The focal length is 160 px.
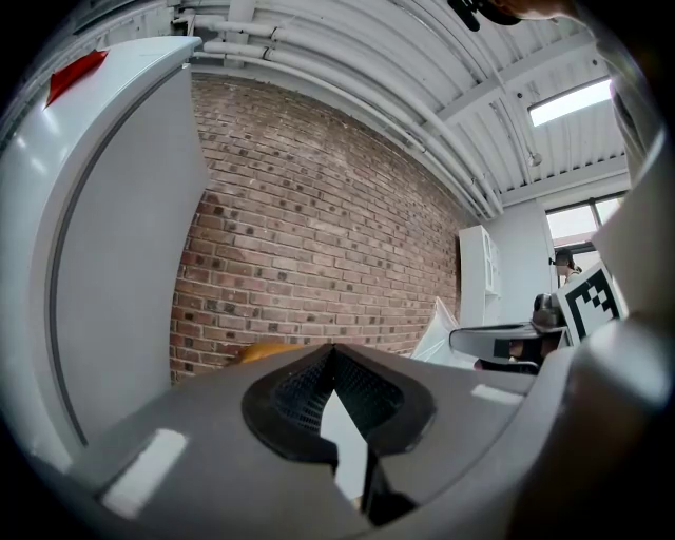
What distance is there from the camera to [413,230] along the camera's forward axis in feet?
3.957

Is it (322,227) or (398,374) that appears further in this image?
(322,227)

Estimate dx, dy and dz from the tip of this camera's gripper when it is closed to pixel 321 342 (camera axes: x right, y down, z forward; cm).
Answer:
(-7.9, 32.3, 65.4)

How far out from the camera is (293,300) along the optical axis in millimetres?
725

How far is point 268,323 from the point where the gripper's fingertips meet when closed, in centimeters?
66.0

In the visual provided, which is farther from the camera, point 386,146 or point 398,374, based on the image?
point 386,146

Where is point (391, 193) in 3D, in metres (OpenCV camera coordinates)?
(0.438, -0.580, 1.131)

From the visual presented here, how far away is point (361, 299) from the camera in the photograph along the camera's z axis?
2.947 ft

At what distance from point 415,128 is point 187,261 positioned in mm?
1857

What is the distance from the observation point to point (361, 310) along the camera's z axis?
2.921 feet

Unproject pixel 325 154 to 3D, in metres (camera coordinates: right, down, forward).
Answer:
(-0.063, -0.729, 0.893)

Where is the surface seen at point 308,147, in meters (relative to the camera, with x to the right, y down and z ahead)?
(-0.165, -0.752, 0.843)

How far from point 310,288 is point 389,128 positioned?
1.615m

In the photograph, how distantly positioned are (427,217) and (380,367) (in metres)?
1.619

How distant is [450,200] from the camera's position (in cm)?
171.4

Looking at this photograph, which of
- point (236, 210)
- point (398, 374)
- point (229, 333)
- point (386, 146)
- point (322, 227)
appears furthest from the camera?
point (386, 146)

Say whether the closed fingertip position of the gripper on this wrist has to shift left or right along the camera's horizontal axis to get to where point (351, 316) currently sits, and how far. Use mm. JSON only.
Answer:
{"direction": "right", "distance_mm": 83}

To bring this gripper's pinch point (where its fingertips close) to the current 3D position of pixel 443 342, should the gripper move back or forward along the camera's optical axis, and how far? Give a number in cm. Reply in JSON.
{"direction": "forward", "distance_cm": 5.3}

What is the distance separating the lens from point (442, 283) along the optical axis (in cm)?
134.6

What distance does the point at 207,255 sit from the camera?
57.1 cm

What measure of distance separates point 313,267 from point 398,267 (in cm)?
61.1

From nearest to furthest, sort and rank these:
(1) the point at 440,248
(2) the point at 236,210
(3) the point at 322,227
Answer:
1. (2) the point at 236,210
2. (3) the point at 322,227
3. (1) the point at 440,248

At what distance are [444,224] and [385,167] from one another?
0.923 m

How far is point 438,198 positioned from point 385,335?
1577 millimetres

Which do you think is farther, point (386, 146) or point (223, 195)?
point (386, 146)

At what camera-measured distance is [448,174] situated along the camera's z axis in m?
1.477

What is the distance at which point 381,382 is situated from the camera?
0.059 metres
